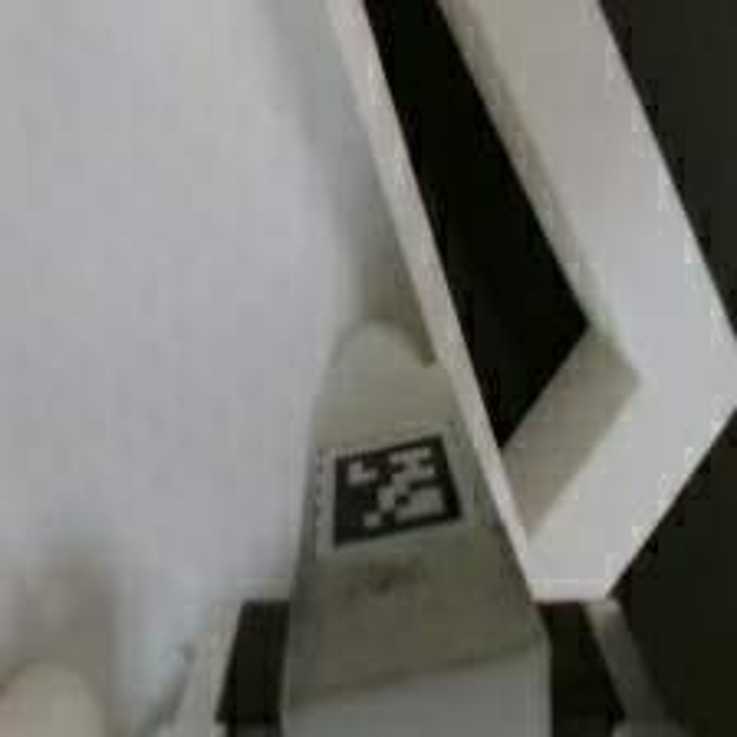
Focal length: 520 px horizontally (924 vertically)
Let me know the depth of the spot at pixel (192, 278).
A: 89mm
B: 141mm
B

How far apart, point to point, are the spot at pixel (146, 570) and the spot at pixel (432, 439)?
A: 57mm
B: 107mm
B

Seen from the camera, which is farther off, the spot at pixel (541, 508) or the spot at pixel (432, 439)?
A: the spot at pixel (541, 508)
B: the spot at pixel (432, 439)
A

